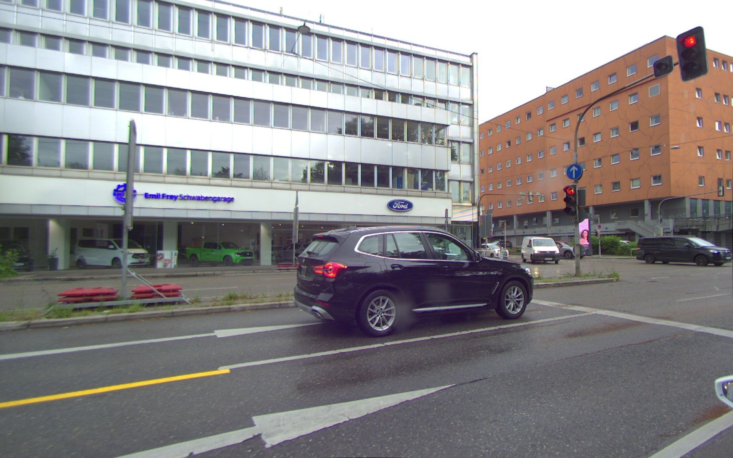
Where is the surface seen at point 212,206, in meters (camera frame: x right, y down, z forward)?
(-9.75, -1.49, 23.31)

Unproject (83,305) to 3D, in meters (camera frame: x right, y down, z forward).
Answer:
(-5.40, 1.34, 7.09)

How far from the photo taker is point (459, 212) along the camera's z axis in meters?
33.9

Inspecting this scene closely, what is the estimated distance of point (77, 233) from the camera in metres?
28.2

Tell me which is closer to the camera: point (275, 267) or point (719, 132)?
point (275, 267)

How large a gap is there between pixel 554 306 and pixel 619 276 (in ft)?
28.4

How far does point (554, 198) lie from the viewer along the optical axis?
66.1m

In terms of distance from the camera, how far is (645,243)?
26.8 meters

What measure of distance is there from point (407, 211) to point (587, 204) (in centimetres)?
4549

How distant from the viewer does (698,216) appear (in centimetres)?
4667

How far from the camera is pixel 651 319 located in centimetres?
675

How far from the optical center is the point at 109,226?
33.3 meters

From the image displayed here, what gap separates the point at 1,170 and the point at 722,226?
256ft

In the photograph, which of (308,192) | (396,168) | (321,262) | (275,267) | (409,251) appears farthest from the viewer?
(396,168)

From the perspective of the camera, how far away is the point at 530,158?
71325 mm

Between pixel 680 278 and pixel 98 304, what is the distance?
57.3 feet

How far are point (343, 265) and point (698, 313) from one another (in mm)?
6955

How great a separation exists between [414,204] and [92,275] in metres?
20.2

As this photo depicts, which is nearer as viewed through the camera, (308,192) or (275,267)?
(275,267)

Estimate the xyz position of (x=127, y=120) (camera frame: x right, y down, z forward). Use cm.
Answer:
(-450, -200, 701)

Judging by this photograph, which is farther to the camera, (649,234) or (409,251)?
(649,234)

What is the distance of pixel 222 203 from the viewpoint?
2354cm

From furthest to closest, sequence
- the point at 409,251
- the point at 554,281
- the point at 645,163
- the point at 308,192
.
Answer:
1. the point at 645,163
2. the point at 308,192
3. the point at 554,281
4. the point at 409,251
